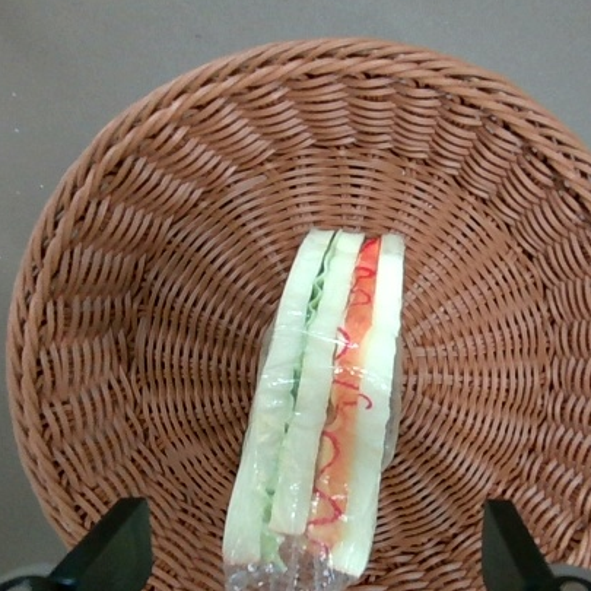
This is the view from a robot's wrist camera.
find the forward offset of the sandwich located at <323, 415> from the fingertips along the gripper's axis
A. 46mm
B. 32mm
A.
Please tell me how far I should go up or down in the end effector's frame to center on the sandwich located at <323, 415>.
13mm up
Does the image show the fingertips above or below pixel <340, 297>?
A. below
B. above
A.
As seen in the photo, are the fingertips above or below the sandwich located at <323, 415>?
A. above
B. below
B.
